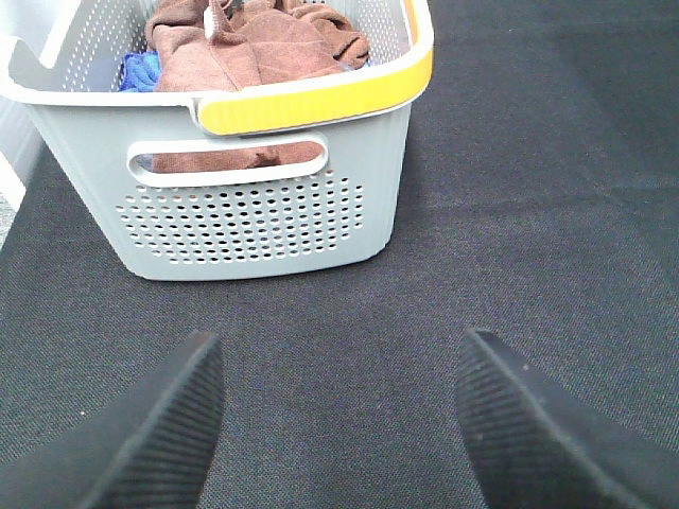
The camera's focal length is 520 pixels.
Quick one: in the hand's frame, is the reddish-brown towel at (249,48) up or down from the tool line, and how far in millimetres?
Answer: 58 millimeters up
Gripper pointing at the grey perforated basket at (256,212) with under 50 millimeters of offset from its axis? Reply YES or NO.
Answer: NO
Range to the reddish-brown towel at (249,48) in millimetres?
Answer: 503 millimeters
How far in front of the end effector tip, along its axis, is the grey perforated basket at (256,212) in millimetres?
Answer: 246 millimeters
